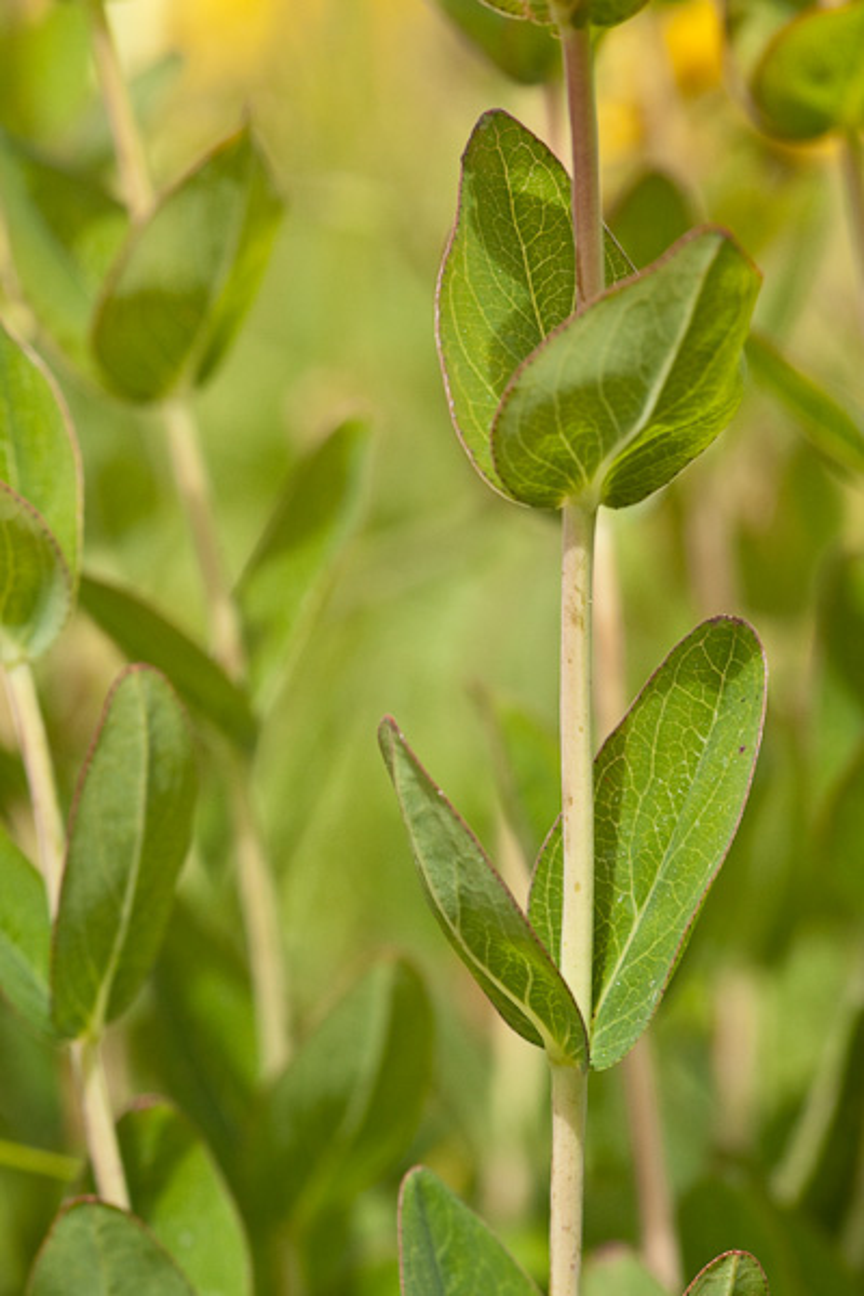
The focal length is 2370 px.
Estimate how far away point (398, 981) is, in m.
0.256
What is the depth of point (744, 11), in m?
0.258
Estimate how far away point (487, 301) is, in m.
0.191
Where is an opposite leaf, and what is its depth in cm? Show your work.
Pixel: (122, 854)
Endpoints: (83, 1035), (156, 672)
Size in the image = √((156 − 83)² + (1035 − 672)²) = 370 px
True size ≈ 3.3 cm
Depth = focal length × true size ÷ size in the image = 2370 × 3.3 ÷ 370 = 21.1 cm
